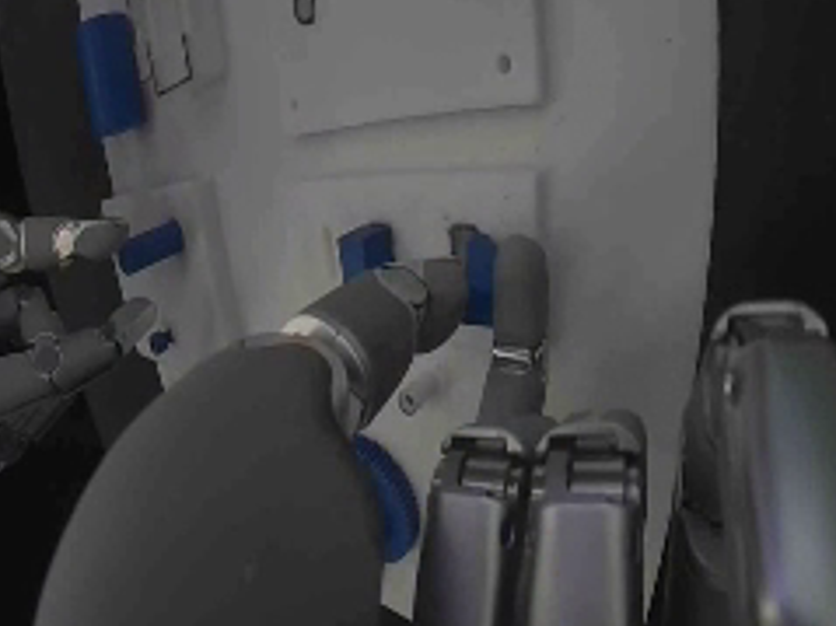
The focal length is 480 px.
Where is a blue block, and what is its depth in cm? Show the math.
Pixel: (103, 43)
Endpoints: (101, 19), (120, 133)
Span in pixels = sqrt((120 - 101)^2 + (133 - 19)^2) = 116 px
Physical span ≈ 5.7 cm
Depth = focal length * physical span / span in pixels = 480 * 5.7 / 116 = 23.6 cm
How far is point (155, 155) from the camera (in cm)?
25.9
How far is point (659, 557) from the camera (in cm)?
15.6
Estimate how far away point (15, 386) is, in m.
0.188
